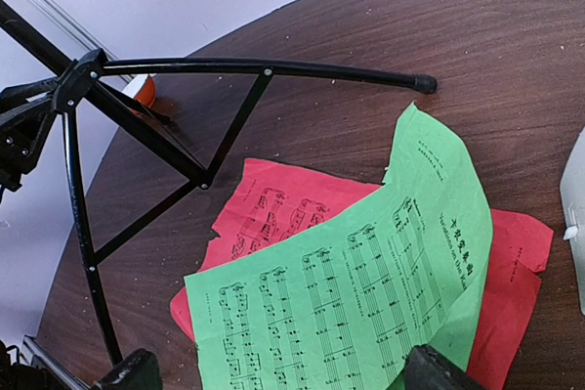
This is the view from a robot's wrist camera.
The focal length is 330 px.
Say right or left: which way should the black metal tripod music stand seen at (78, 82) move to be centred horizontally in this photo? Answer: right
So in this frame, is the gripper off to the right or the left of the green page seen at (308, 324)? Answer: left
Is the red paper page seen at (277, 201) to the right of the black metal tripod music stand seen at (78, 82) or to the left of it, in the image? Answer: right
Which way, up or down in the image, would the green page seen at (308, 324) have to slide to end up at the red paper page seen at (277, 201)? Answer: up
